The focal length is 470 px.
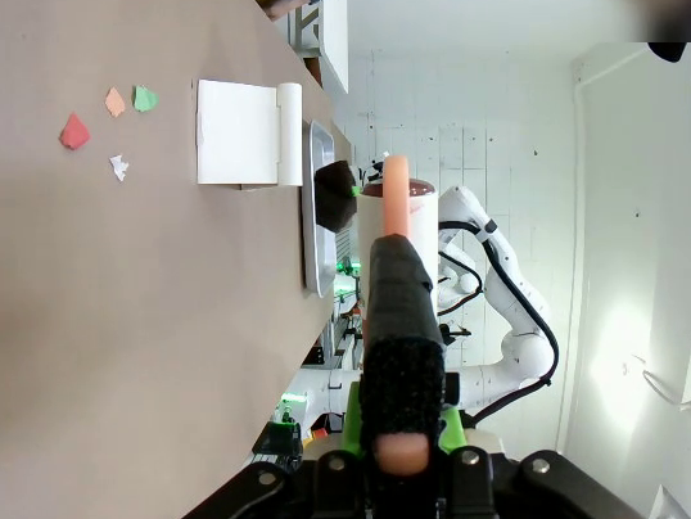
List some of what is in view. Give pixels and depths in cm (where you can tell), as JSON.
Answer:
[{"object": "lint roller", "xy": [393, 215]}, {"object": "scraps", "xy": [73, 132], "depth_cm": 24.2}]

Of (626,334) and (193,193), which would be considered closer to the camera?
(193,193)

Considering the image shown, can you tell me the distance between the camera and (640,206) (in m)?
2.597

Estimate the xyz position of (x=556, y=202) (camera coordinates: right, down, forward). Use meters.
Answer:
(1.810, -0.490, 3.704)

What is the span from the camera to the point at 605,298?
3149 millimetres

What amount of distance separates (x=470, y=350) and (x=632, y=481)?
1.763 metres

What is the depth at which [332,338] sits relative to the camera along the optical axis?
7.598 feet

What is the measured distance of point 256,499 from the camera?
84mm

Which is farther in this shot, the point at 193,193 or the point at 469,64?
the point at 469,64

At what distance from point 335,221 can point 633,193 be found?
262.8 cm

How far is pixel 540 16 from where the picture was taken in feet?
9.172

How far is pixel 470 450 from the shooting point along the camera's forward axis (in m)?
0.095

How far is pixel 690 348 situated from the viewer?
1.979m

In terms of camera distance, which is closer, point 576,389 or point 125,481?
point 125,481

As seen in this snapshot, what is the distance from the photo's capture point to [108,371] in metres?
0.279

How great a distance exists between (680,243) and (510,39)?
6.750ft

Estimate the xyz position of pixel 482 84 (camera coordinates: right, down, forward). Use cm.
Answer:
(115.6, -149.5, 366.4)

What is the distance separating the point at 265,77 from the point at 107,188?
1.377ft
